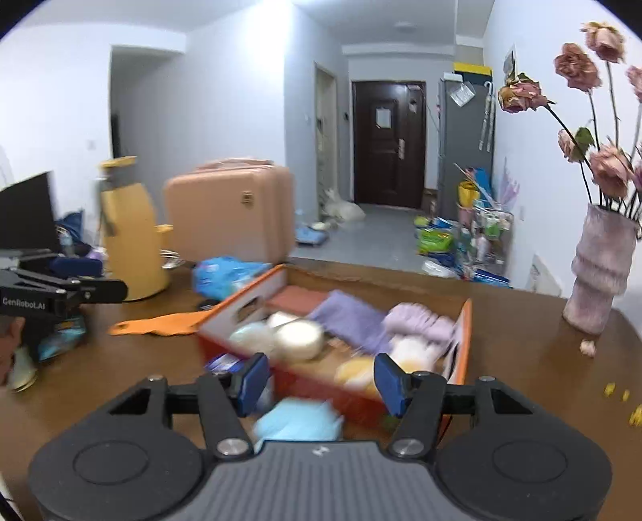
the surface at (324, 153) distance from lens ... 3.8 m.
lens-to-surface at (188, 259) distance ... 0.7 m.
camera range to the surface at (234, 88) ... 2.5 m.
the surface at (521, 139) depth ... 1.5 m.
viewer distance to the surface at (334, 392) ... 0.3 m.
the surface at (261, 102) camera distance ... 2.5 m.
